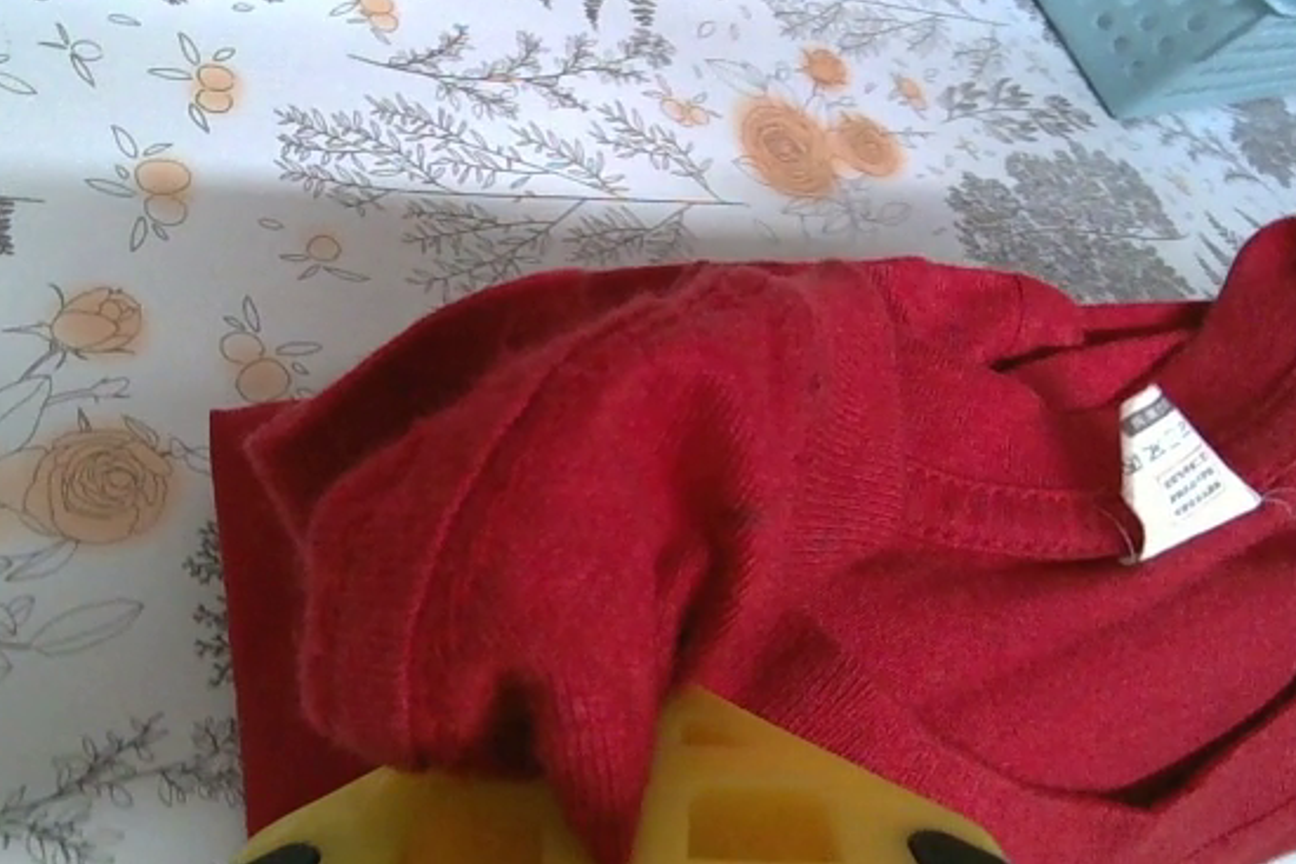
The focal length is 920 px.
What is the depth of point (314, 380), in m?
0.23
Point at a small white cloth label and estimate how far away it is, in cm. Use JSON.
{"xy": [1181, 490], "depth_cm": 13.5}
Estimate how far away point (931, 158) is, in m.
0.38
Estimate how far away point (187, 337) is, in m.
0.22
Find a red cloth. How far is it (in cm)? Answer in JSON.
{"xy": [458, 620], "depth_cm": 6.5}
